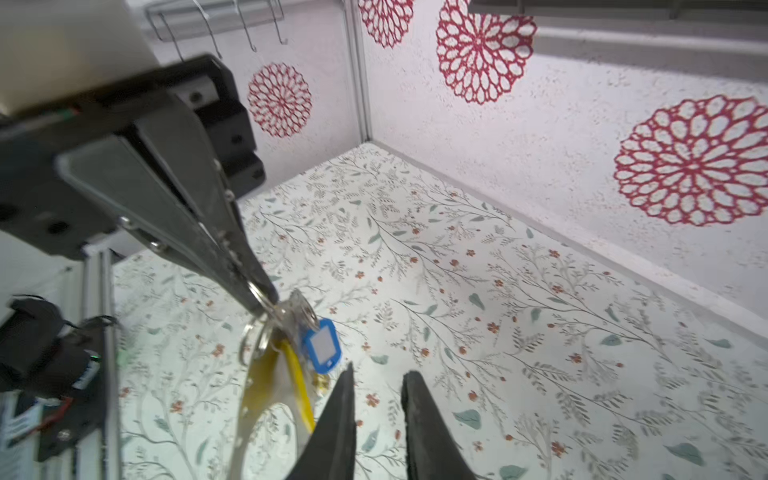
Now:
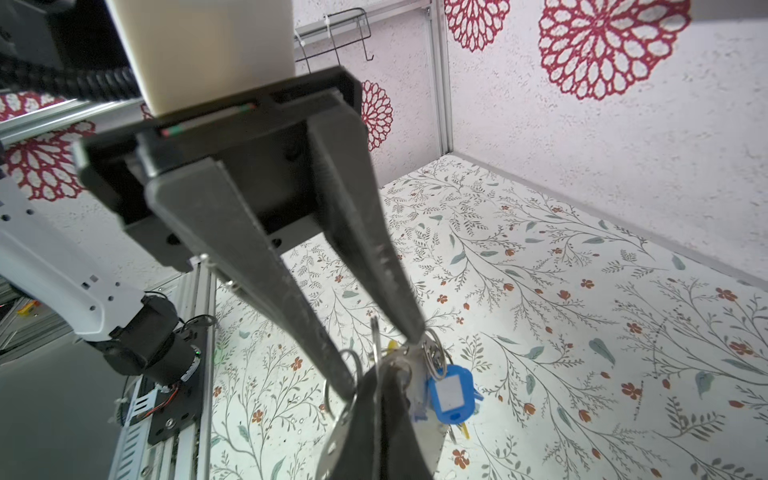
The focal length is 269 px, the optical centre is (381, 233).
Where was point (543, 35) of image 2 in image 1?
[439, 43]
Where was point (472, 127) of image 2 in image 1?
[387, 118]
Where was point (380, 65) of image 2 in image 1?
[295, 49]
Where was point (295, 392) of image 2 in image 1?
[217, 377]
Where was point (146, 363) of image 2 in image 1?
[22, 374]
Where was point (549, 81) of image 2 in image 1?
[445, 84]
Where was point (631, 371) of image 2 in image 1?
[494, 313]
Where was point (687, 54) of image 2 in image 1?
[532, 77]
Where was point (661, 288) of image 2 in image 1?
[517, 252]
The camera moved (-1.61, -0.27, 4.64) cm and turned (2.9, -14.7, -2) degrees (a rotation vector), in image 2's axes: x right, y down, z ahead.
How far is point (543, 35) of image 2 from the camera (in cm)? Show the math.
Match in image 1: (439, 43)
Lens distortion: small, but non-square pixels can throw off triangulation
Depth by eye ~ 48.6 cm
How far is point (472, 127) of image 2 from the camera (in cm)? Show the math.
Match in image 1: (387, 118)
Lens distortion: small
With the camera's turn undone = (387, 118) rotated by (-2.9, 14.7, 2) degrees = (461, 131)
Shift in x = 461 - 472 = -11 px
Pixels from centre = 461 - 381 = 80 px
Depth = (focal length * move right - pixels from centre * move ahead) / shift = (269 * (-1.61) - 80 * 4.64) / (-11) = (-433.09 - 371.2) / (-11) = -804.29 / (-11) = 73.1 cm
